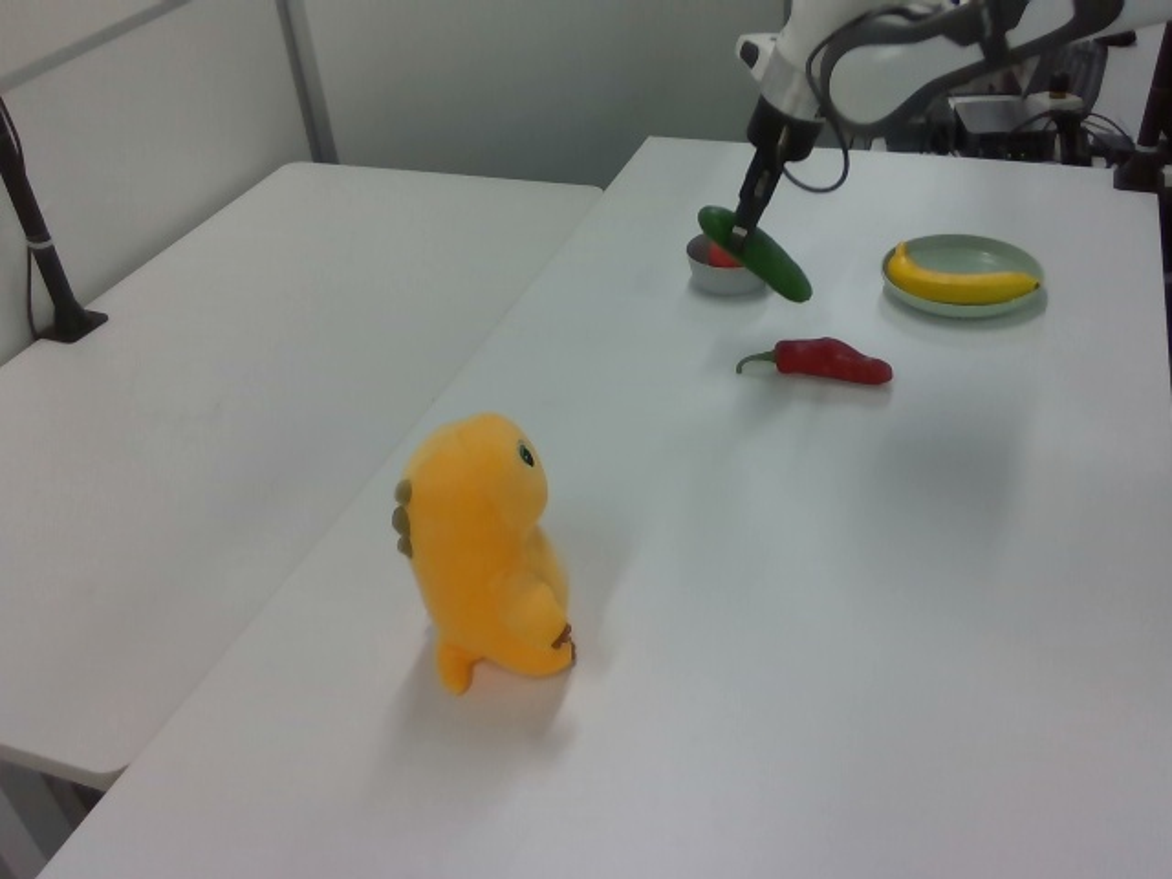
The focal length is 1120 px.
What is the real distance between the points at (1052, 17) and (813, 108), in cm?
27.1
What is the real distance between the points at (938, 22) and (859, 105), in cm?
9.3
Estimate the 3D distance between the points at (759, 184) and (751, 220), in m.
0.05
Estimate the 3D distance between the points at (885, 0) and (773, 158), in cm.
19.4
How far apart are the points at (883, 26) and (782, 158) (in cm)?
21.3
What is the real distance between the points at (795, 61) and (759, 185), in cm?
13.5
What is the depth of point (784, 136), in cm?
116.5
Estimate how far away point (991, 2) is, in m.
0.92
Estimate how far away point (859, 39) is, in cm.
98.7
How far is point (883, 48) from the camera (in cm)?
97.4
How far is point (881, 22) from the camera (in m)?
1.00
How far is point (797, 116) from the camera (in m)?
1.15
